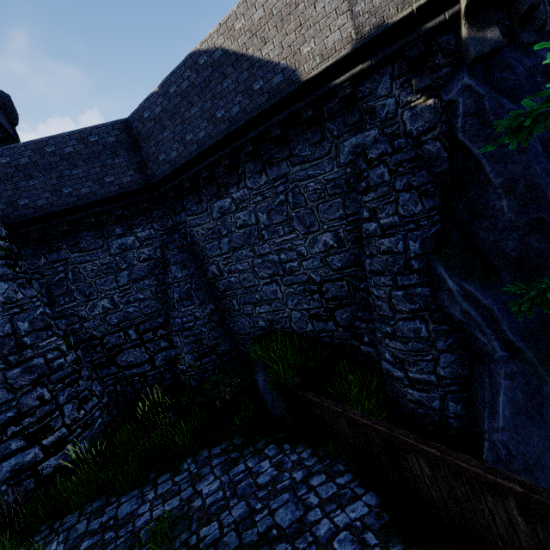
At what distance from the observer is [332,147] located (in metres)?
7.17

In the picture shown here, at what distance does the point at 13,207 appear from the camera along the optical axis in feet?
32.4

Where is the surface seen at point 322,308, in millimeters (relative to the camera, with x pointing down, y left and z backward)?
(1050, -1514, -8727)

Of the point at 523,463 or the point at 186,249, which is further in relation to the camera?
the point at 186,249

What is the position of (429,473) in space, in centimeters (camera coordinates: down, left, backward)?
(278, -216, -386)

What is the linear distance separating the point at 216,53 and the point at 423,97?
5595mm

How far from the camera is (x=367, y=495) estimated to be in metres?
4.64

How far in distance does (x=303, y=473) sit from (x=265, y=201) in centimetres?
712

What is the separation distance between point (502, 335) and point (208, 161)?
8759 mm

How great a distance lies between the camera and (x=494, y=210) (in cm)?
502

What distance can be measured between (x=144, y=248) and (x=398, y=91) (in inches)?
395

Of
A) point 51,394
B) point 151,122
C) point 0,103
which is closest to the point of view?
point 51,394

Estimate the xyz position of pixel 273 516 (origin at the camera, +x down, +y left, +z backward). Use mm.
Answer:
(4154, 22, -4723)

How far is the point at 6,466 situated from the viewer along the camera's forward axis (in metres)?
7.46

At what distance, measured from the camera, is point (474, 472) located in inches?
120

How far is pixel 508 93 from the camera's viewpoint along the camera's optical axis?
4.98m

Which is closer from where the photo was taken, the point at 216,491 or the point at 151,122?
the point at 216,491

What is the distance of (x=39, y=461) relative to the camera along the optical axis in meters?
7.76

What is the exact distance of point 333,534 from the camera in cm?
410

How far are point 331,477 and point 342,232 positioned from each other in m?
5.66

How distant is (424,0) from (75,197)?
1159 cm

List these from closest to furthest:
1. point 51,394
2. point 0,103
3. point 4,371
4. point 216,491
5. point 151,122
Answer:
point 216,491
point 4,371
point 51,394
point 151,122
point 0,103

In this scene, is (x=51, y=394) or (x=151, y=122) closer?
(x=51, y=394)
